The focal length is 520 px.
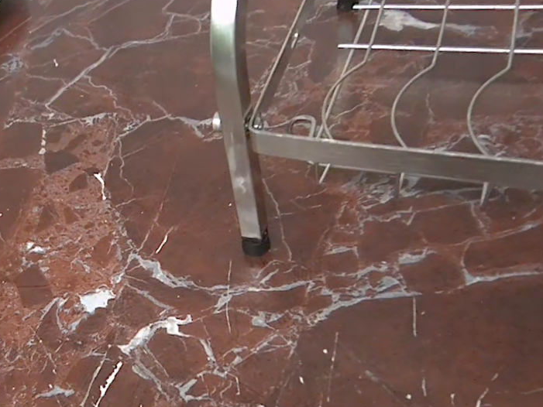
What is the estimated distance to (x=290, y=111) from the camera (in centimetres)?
38.6

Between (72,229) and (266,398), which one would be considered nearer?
(266,398)

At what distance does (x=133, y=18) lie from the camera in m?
0.490

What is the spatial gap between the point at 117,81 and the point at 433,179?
254mm

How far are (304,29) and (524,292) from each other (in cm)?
25.2

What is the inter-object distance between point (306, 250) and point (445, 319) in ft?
0.251

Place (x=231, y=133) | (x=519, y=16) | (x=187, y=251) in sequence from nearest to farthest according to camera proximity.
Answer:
(x=231, y=133) → (x=187, y=251) → (x=519, y=16)

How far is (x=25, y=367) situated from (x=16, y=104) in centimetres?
24.7

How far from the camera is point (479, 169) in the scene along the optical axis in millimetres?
226

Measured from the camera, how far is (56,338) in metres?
0.278

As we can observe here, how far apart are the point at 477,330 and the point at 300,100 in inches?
7.45

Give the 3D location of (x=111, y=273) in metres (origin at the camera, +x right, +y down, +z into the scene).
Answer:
(-0.099, 0.040, 0.305)

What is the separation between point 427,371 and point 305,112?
0.187 metres

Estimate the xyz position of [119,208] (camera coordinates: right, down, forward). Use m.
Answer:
(-0.103, 0.003, 0.339)

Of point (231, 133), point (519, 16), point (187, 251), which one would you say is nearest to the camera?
point (231, 133)

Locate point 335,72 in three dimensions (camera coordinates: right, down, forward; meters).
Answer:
(0.040, -0.085, 0.407)

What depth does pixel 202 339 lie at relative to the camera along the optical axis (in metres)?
0.274

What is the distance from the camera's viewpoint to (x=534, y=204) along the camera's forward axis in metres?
0.319

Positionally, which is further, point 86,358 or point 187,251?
point 187,251

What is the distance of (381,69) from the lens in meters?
0.404

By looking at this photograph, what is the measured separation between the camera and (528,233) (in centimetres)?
30.7

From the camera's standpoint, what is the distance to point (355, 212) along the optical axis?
323 millimetres
